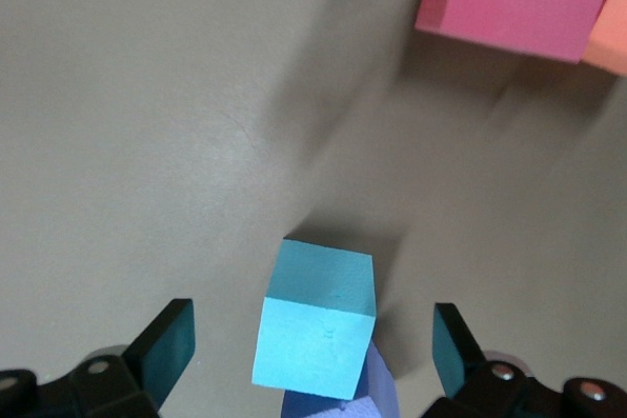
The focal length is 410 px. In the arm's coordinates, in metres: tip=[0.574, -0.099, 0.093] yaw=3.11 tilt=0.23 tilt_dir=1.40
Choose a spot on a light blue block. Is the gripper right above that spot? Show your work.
Light blue block: pixel (319, 310)
Spot straight below the gripper: (328, 220)
Gap right in the image ≈ -0.001 m
Gap up in the image ≈ -0.022 m
Image right, in the arm's axes = (cos(yaw), sin(yaw)) = (cos(3.11), sin(3.11)) = (-1.000, 0.032)
Image up, in the arm's axes = (-sin(yaw), cos(yaw)) = (-0.032, -1.000)
Move = gap right · image right + gap up · image up = -0.001 · (-1.000, 0.032) + (-0.022) · (-0.032, -1.000) = (0.002, 0.022) m
Goal = tip + move = (0.574, -0.099) + (0.002, 0.022) = (0.576, -0.077) m
Distance to move = √(0.002² + 0.022²) = 0.022 m
Lined up (within 0.02 m)? 0.022 ≥ 0.02, so no
